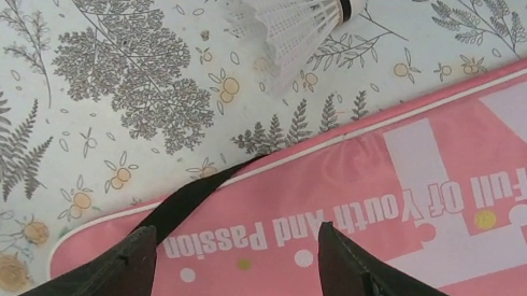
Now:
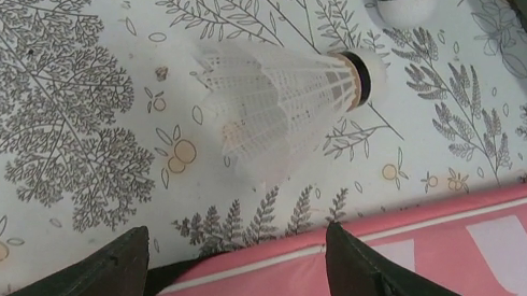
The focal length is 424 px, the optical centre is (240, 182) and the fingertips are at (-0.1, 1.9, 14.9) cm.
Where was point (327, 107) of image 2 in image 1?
[313, 31]
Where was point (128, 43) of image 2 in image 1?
[180, 21]
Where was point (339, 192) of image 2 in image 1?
[358, 94]
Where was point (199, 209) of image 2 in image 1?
[248, 126]
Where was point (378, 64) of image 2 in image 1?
out of view
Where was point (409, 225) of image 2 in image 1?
[422, 107]
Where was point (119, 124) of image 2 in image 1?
[184, 76]
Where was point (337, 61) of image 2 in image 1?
out of view
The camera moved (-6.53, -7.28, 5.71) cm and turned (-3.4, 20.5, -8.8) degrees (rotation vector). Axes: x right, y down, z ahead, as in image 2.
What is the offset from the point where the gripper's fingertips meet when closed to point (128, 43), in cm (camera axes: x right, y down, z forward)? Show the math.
Same point in image 1: (180, 21)
Lens distortion: small
Corrected for the turn = (180, 21) rotated by (3.4, -20.5, 8.8) degrees = (39, -51)
Shift in y = -51 - 43 = -94 px
Pixels from centre = -51 - 182 = -233 px
Depth = (focal length * move down - pixels from centre * move ahead) / shift = (424 * (-7.28) - (-233) * 5.71) / (-94) = (-3086.72 - (-1330.43)) / (-94) = -1756.29 / (-94) = 18.7 cm
Right of the camera = (x - centre x) * depth / focal length = (128 - 240) * 18.7 / 424 = -4.9 cm
Down from the camera = (y - centre y) * depth / focal length = (43 - 182) * 18.7 / 424 = -6.1 cm
Offset = (right, down, depth) - fingertips = (-4.9, -6.1, 18.7) - (-0.1, 1.9, 14.9) = (-4.8, -8.0, 3.8) cm
Would closing now pinch that exact spot? no
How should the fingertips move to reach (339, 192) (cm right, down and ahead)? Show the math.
Same point in image 1: (358, 94)
Lens distortion: small
Corrected for the turn = (358, 94) rotated by (3.4, -20.5, 8.8) degrees = (218, 78)
Shift in x = 218 - 339 = -121 px
Pixels from centre = 218 - 240 = -22 px
Depth = (focal length * move right - pixels from centre * move ahead) / shift = (424 * (-6.53) - (-22) * 5.71) / (-121) = (-2768.72 - (-125.62)) / (-121) = -2643.1 / (-121) = 21.8 cm
Right of the camera = (x - centre x) * depth / focal length = (339 - 240) * 21.8 / 424 = 5.1 cm
Down from the camera = (y - centre y) * depth / focal length = (192 - 182) * 21.8 / 424 = 0.5 cm
Offset = (right, down, depth) - fingertips = (5.1, 0.5, 21.8) - (-0.1, 1.9, 14.9) = (5.2, -1.4, 6.9) cm
Would closing now pinch that exact spot? no
